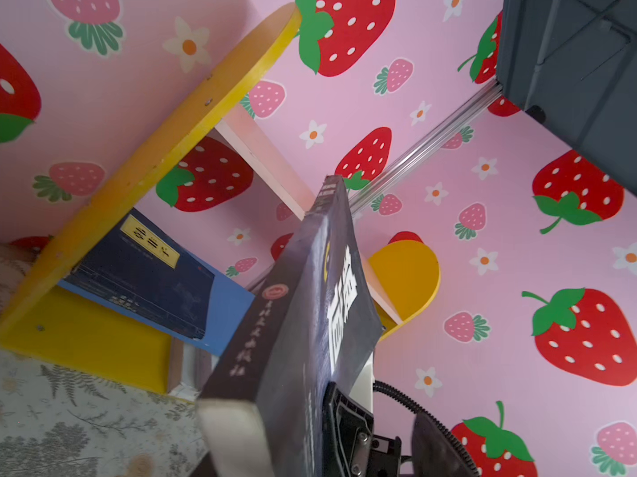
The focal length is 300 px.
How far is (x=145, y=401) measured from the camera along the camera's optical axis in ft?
1.664

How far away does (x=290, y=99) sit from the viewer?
1.901 ft

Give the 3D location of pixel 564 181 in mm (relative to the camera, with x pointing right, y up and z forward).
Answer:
(569, 121, 674)

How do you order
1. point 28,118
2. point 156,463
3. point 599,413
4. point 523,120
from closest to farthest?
point 28,118, point 156,463, point 599,413, point 523,120

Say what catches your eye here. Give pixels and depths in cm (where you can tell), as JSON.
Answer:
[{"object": "book", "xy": [310, 303]}, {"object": "yellow label", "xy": [150, 241], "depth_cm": 47.3}]

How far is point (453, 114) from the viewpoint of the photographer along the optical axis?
0.827 meters

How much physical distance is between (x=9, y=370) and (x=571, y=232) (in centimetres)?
100.3

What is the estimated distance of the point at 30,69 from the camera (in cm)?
38.8

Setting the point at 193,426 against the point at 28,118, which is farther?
the point at 193,426

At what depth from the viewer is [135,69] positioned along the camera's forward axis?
0.436 meters

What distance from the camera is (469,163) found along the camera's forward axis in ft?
2.597

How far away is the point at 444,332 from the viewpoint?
69.4 centimetres

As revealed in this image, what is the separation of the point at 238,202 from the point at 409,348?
527 mm

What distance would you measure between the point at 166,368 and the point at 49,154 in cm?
37.4

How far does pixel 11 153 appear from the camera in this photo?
0.436m

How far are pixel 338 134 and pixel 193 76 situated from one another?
317 millimetres

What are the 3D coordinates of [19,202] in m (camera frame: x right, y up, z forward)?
(-0.453, 0.051, 0.481)

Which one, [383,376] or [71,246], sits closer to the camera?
[71,246]
